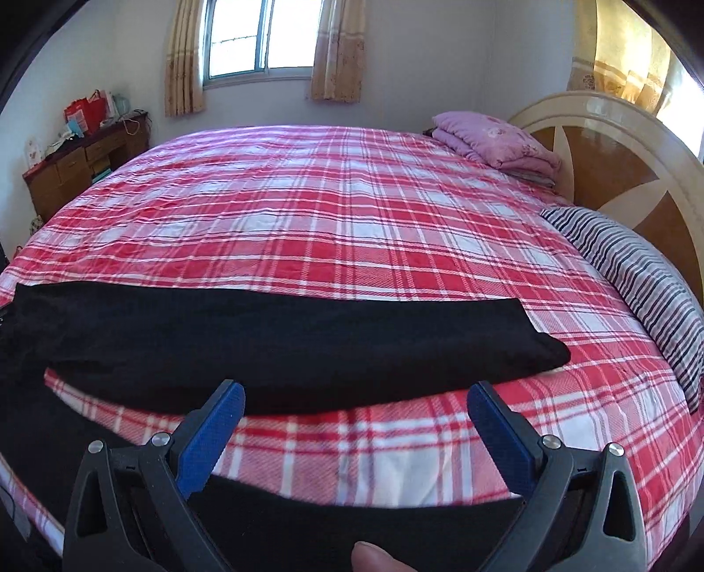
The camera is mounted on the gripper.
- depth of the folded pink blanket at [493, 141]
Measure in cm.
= 78
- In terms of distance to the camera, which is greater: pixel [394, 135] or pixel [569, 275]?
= pixel [394, 135]
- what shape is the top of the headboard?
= the top of the headboard is a rounded arch.
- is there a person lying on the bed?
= no, nobody's lying there
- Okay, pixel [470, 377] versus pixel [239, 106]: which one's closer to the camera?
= pixel [470, 377]
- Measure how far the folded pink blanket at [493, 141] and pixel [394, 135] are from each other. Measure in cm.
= 44
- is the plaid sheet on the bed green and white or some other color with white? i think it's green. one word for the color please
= red
